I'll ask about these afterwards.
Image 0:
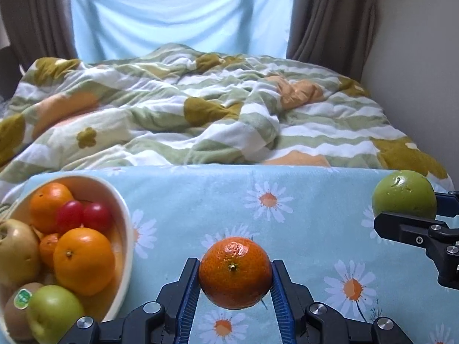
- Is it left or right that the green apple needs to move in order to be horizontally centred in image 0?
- Right.
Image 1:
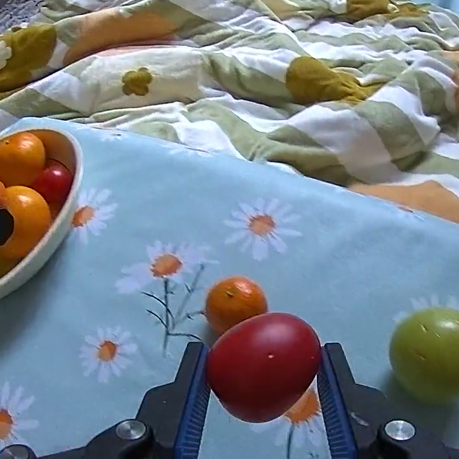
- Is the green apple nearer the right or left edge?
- Right.
